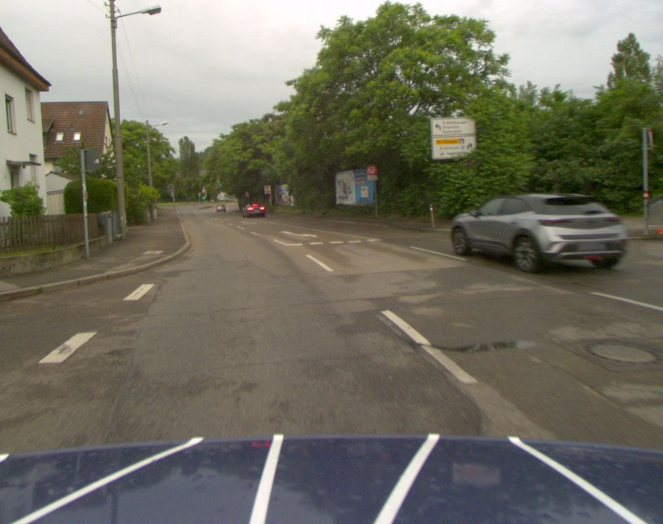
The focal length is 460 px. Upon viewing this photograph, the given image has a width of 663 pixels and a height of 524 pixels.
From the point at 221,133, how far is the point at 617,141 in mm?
60045

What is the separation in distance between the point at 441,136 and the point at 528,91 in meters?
21.0

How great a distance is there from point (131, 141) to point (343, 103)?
4904cm

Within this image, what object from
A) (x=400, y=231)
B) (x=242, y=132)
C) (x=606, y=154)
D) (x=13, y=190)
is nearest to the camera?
(x=13, y=190)

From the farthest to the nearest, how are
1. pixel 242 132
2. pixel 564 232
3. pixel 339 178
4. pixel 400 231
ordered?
1. pixel 242 132
2. pixel 339 178
3. pixel 400 231
4. pixel 564 232

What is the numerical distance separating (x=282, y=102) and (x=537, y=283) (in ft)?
65.0

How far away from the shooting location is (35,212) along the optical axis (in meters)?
13.8

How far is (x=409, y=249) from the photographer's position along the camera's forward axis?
544 inches

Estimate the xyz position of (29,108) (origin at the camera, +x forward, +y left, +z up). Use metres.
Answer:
(18.02, 13.29, 6.62)

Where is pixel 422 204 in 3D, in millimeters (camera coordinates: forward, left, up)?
(23641, -4407, 2976)

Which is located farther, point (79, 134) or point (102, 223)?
point (79, 134)

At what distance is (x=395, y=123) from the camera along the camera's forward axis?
2255 cm

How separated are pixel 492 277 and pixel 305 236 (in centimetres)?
1120

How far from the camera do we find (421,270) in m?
10.3

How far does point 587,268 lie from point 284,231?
1737 cm

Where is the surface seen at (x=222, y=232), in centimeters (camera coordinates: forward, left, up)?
(2404, 599, 157)

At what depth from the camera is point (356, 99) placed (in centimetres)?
2255

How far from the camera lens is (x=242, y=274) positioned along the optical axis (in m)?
10.3

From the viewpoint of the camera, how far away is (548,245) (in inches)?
337

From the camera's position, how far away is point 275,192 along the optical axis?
61629mm

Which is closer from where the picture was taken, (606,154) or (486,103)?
(486,103)

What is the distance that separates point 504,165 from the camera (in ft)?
65.7

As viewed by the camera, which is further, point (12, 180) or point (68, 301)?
point (12, 180)
